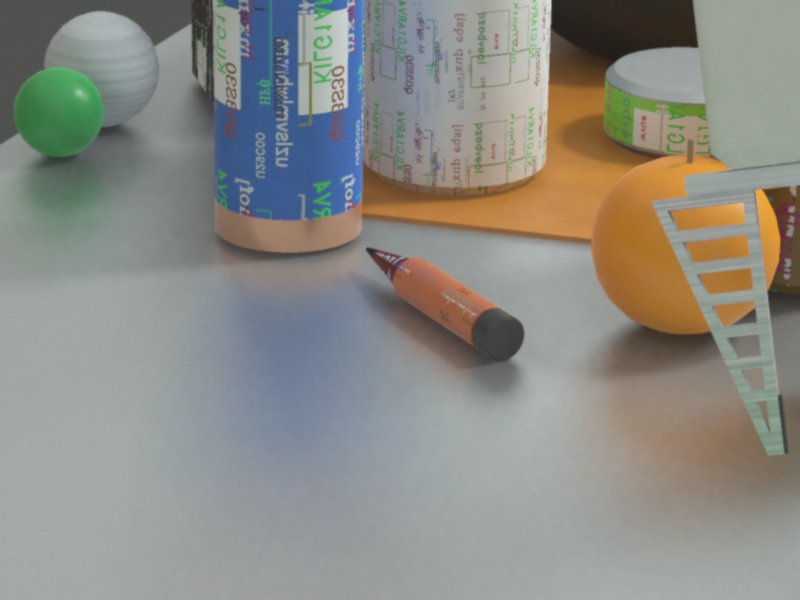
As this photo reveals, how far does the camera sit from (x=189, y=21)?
14.423 feet

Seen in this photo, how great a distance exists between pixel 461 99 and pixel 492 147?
0.093 feet

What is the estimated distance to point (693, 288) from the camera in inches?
33.82

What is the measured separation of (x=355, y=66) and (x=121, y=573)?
0.347 m

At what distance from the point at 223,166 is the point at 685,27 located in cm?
33.0

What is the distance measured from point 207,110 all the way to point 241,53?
22.6cm

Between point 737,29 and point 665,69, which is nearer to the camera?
point 737,29

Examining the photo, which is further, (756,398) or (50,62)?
(50,62)

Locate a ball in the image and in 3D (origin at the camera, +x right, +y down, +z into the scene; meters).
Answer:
(58, 112), at (-0.162, -0.089, 1.390)

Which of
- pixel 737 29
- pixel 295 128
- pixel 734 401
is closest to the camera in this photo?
pixel 737 29

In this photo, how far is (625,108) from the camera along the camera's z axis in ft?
4.657

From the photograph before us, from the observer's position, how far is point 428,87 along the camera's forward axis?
134.2cm

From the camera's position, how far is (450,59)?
4.381 ft

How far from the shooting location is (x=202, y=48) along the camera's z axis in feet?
4.942

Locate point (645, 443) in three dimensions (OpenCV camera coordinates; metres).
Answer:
(0.093, 0.054, 1.110)

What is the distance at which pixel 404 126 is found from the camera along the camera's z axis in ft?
4.443

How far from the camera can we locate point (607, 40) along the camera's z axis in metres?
1.535

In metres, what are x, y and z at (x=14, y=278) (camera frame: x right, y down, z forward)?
(-0.166, -0.009, 1.262)
